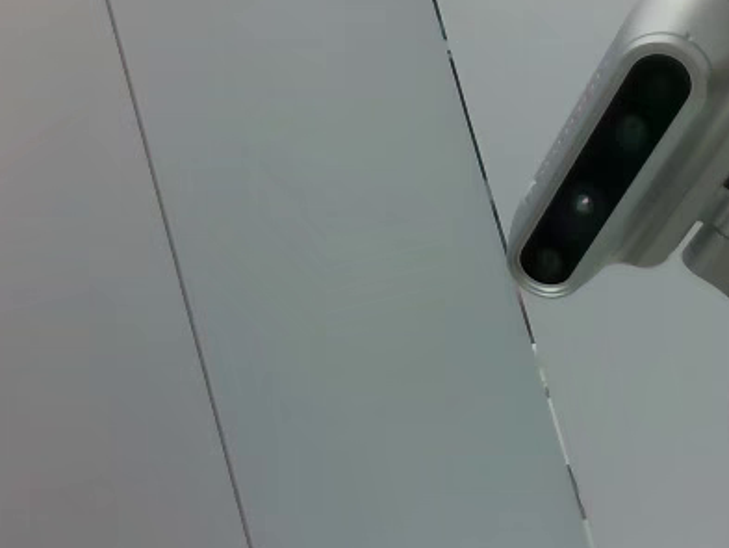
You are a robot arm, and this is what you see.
Looking at the spot at x=568, y=41 and the spot at x=201, y=38, what sits nearer the lens is the spot at x=201, y=38.
From where the picture was taken, the spot at x=447, y=283 is about 82.1 cm away.
From the lens, the spot at x=431, y=203 is about 83.2 cm away.
A straight line from the spot at x=447, y=283 to the spot at x=568, y=41 would be 20.2 cm long.
Between the spot at x=694, y=329 and the spot at x=110, y=23, the one closer to the camera is the spot at x=110, y=23.
Going straight from the spot at x=431, y=203 to the spot at x=110, y=23 covers 30.5 cm.
The segment joining the spot at x=201, y=38 and the spot at x=705, y=465 has a length of 48.2 cm.
